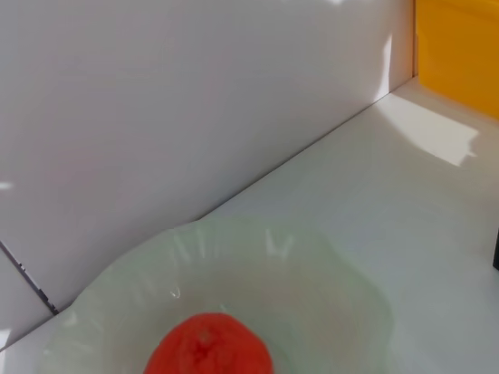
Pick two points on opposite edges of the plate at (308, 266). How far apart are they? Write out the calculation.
True span: about 20.5 cm
Edge pixels: (81, 295), (381, 295)
Span in pixels = 381 - 81 = 300 px
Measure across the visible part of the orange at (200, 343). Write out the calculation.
True span: about 6.3 cm
Edge pixels: (159, 343), (263, 343)
Span in pixels = 263 - 159 = 104 px
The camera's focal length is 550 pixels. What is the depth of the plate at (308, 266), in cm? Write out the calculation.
Distance from the camera = focal length * true span / span in pixels = 550 * 20.5 / 300 = 37.6 cm
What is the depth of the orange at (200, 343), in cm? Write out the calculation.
Distance from the camera = focal length * true span / span in pixels = 550 * 6.3 / 104 = 33.3 cm
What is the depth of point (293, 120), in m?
0.491
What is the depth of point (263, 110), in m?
0.460
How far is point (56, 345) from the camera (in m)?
0.364
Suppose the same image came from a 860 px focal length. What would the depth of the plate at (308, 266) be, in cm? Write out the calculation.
Distance from the camera = focal length * true span / span in pixels = 860 * 20.5 / 300 = 58.8 cm
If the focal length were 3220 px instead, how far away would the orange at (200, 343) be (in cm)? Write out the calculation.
Distance from the camera = focal length * true span / span in pixels = 3220 * 6.3 / 104 = 195.1 cm
